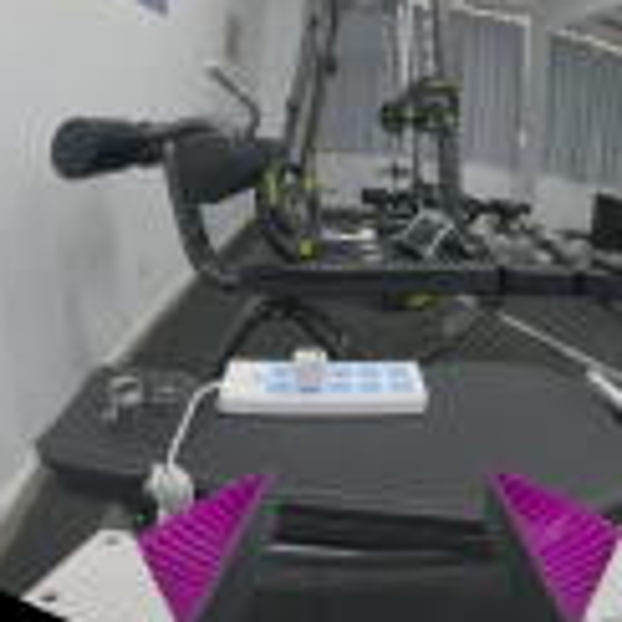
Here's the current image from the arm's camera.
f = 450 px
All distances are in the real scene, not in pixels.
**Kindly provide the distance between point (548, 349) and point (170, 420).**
188.5 cm

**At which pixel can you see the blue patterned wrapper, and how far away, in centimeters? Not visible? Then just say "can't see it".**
can't see it

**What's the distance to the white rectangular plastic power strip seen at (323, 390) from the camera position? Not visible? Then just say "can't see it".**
63.7 cm

